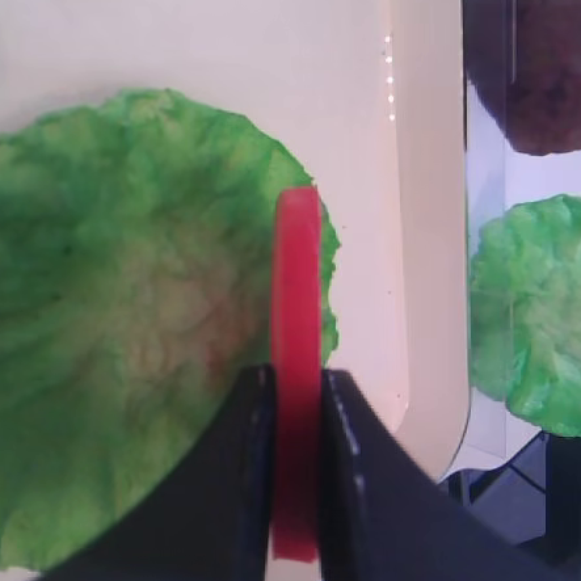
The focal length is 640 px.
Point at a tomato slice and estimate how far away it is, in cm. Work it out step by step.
Position in the image: (297, 287)
Edges: (295, 189), (295, 559)
Apparent size = 559 - 189 = 370 px
Physical size ≈ 6.3 cm
Depth = focal length × physical size / apparent size = 640 × 6.3 / 370 = 10.9 cm
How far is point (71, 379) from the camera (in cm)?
14.8
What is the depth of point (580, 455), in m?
0.430
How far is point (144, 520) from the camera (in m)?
0.070
